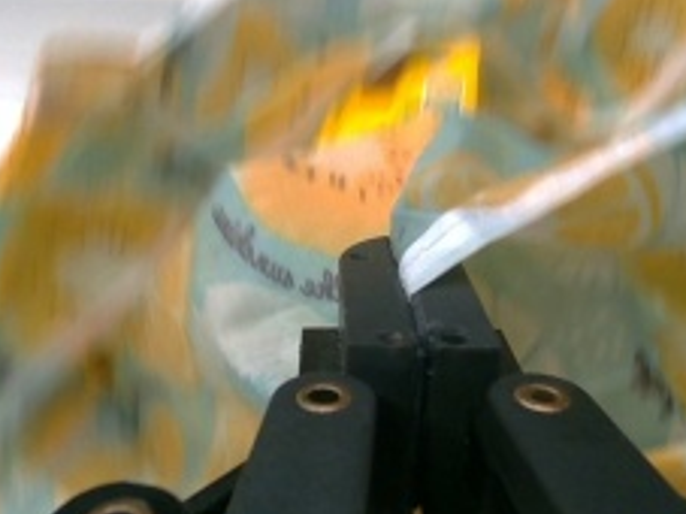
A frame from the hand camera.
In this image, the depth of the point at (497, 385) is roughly 7.4 cm.
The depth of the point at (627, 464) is 6.1 cm.
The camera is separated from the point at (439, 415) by 7.8 cm.
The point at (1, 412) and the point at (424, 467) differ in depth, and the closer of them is the point at (424, 467).
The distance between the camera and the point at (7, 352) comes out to 15.4 cm.
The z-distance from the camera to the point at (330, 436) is 6.5 cm.
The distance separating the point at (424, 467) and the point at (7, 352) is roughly 11.6 cm.
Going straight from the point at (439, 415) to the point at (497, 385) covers 0.8 cm.
